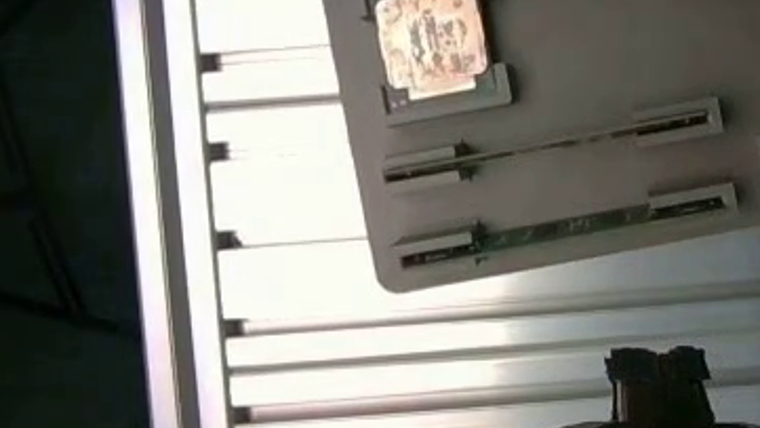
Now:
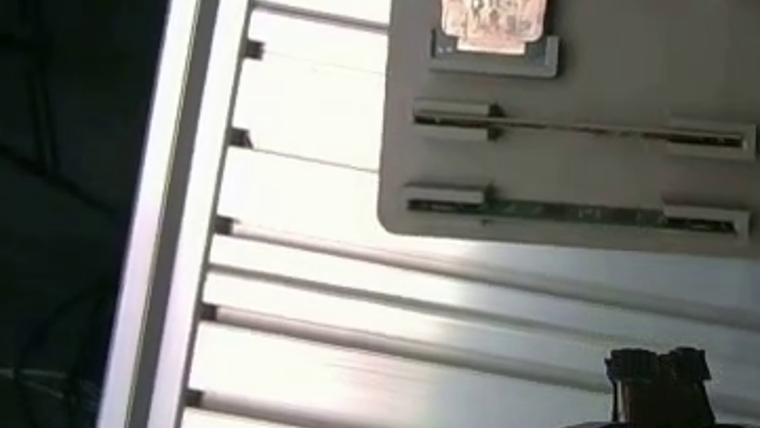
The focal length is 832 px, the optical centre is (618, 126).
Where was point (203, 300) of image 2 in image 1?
[233, 404]
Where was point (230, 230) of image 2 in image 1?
[241, 331]
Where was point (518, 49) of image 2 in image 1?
[469, 84]
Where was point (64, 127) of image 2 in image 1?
[79, 267]
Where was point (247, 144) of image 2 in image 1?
[235, 244]
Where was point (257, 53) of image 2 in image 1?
[223, 154]
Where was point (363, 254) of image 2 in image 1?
[375, 320]
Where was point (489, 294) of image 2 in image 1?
[506, 327]
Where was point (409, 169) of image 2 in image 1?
[394, 228]
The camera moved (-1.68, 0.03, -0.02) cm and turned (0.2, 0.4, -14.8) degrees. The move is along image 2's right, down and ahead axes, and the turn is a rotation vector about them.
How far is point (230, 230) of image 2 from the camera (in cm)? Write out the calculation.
Same point in image 1: (241, 331)
Lens distortion: small
With the camera's turn undone = (241, 331) rotated by (-0.2, -0.4, 14.8) degrees = (193, 230)
Shift in x = 193 - 230 = -37 px
Pixels from centre = 193 - 618 = -425 px
Depth = (focal length × move right - pixels from centre × move ahead) / shift = (832 × (-1.68) - (-425) × (-0.02)) / (-37) = (-1397.76 - 8.5) / (-37) = -1406.26 / (-37) = 38.0 cm
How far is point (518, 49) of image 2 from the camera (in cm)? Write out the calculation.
Same point in image 1: (469, 84)
Lens distortion: small
With the camera's turn undone = (469, 84) rotated by (-0.2, -0.4, 14.8) degrees = (478, 49)
Shift in x = 478 - 518 = -40 px
Pixels from centre = 478 - 618 = -140 px
Depth = (focal length × move right - pixels from centre × move ahead) / shift = (832 × (-1.68) - (-140) × (-0.02)) / (-40) = (-1397.76 - 2.8) / (-40) = -1400.56 / (-40) = 35.0 cm
